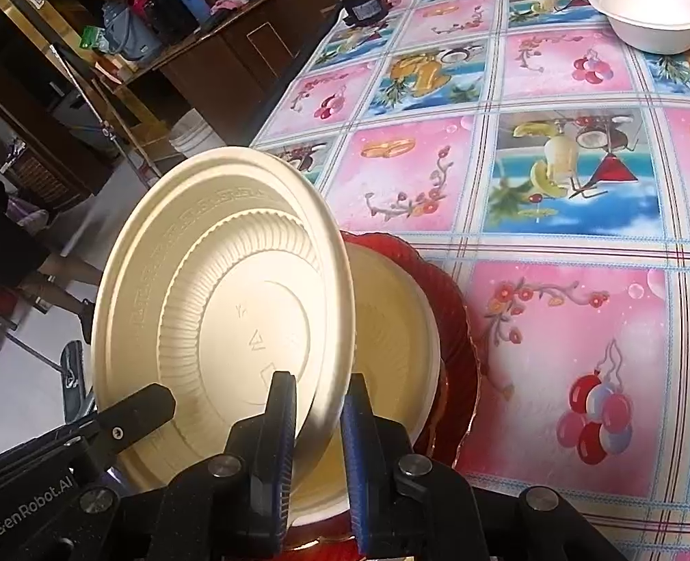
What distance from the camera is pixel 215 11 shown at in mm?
1348

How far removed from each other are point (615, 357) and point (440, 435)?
10.7 centimetres

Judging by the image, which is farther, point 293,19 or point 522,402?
point 293,19

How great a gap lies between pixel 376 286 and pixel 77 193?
13.376ft

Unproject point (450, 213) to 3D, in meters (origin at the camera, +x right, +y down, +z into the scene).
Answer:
(0.075, -0.047, 0.291)

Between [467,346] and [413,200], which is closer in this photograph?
[467,346]

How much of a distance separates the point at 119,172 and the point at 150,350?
3.728 meters

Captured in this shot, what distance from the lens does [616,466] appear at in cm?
15.5

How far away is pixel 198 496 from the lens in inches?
2.69

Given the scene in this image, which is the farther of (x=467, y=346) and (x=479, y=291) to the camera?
(x=479, y=291)

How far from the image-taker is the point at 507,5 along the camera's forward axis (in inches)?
16.76

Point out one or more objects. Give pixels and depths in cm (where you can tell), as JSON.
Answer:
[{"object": "fruit-patterned tablecloth", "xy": [576, 188], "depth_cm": 25.1}, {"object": "white bowl", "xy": [651, 14]}]

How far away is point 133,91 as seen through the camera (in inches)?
72.02

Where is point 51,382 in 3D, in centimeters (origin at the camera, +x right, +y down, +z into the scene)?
(-166.9, 59.9, 193.9)

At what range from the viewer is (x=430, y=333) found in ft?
0.574

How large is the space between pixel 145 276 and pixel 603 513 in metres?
0.250

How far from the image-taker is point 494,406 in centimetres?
20.4

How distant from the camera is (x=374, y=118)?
15.86 inches
